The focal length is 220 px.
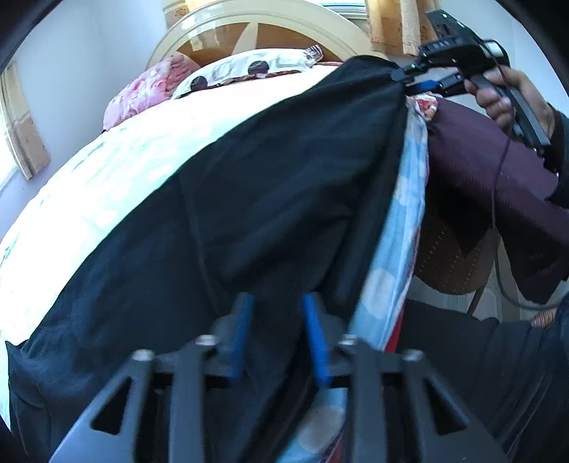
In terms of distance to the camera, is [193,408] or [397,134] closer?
[193,408]

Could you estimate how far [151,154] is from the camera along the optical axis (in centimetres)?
29.8

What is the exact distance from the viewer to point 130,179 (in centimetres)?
24.9

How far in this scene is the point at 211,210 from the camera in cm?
15.1

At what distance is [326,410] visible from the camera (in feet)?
0.262

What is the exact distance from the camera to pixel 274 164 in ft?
0.562

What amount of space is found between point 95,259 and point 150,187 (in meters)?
0.115

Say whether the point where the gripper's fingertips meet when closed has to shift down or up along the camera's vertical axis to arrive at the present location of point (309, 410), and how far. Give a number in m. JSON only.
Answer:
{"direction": "down", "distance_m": 0.045}

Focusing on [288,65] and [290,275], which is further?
[288,65]

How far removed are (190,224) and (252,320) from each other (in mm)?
82

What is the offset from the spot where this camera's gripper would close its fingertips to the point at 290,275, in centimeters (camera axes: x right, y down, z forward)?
(0.7, -1.7, -0.9)

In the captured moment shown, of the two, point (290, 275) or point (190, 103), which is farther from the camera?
point (190, 103)

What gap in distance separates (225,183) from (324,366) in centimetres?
14.6

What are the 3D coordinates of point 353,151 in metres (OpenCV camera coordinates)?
(0.064, -0.078, 0.165)

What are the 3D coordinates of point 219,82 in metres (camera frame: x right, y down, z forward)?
(-0.229, -0.631, 0.659)

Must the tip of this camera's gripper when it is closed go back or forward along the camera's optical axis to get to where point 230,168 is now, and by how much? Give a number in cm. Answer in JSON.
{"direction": "forward", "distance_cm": 4.2}

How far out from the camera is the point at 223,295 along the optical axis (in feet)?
0.380

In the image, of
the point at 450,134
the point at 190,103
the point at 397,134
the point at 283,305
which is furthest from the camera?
the point at 190,103

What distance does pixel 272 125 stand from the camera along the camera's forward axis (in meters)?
0.190

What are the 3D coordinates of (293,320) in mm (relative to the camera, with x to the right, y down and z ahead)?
(8, 38, 104)

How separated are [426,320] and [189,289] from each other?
20.4cm

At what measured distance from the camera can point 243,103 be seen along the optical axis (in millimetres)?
338

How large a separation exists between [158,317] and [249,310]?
57mm

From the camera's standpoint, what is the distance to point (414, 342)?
14.7cm

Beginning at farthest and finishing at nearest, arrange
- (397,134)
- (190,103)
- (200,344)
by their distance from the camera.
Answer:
(190,103), (397,134), (200,344)

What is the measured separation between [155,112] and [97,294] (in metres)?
0.790

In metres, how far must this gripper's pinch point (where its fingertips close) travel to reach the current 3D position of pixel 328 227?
0.056
